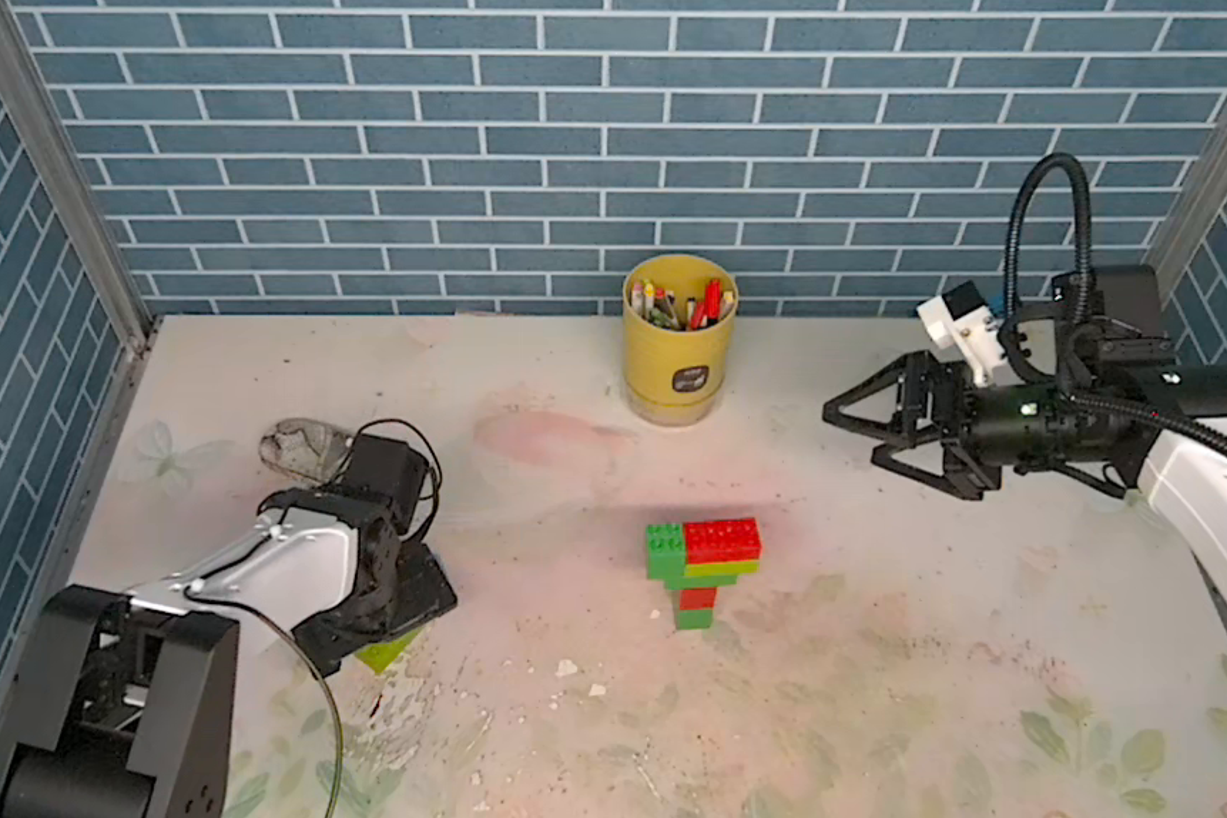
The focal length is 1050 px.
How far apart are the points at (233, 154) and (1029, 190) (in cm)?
77.9
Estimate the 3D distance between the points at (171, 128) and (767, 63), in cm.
60.3
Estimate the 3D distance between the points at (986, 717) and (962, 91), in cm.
60.1
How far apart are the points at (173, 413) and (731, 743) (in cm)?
68.8
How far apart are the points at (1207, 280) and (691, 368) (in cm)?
58.8
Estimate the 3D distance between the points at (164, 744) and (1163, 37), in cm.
103.9
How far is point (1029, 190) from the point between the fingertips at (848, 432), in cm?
21.7
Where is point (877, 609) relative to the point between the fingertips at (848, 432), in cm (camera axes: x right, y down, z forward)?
7.2, 17.1, 18.5
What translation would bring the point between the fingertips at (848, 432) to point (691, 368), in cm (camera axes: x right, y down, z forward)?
-9.9, -6.0, 24.5
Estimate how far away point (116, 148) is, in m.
1.088
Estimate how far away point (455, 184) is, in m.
1.120
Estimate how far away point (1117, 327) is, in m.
0.666
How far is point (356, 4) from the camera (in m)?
0.968
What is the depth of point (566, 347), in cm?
121.6
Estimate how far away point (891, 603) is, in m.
1.005
